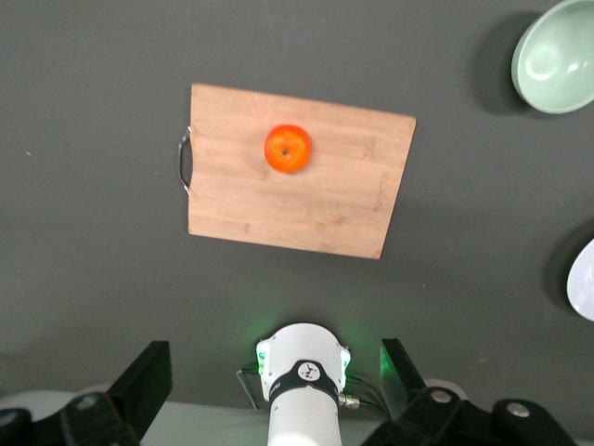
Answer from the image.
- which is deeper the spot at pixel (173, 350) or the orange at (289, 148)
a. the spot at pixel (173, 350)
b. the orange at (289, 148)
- a
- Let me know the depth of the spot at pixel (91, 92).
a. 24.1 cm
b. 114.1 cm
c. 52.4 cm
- c
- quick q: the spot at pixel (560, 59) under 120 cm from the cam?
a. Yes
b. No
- a
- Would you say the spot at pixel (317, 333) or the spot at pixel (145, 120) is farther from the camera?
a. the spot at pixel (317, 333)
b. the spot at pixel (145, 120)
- a
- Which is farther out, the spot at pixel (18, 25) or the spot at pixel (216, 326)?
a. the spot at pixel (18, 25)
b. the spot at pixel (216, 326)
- b
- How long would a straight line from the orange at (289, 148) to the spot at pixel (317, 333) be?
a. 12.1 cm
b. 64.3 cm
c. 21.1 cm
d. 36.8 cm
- d
